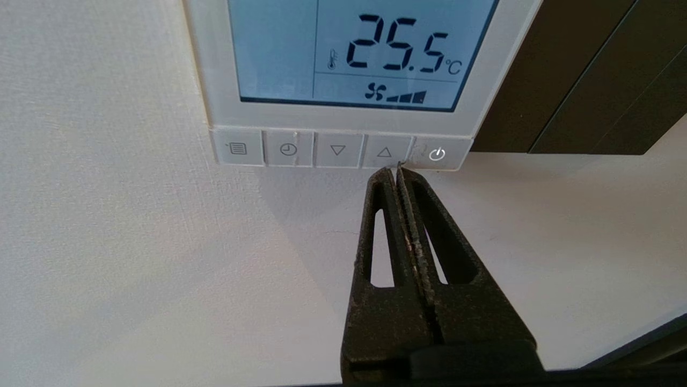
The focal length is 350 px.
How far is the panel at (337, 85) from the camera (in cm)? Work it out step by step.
True span: about 7.8 cm
Opposite edges: (201, 85), (500, 85)
Apparent span = 500 - 201 = 299 px
Depth = focal length * true span / apparent span = 350 * 7.8 / 299 = 9.1 cm
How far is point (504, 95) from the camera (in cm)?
10.7
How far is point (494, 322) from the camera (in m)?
0.074
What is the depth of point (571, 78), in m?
0.105
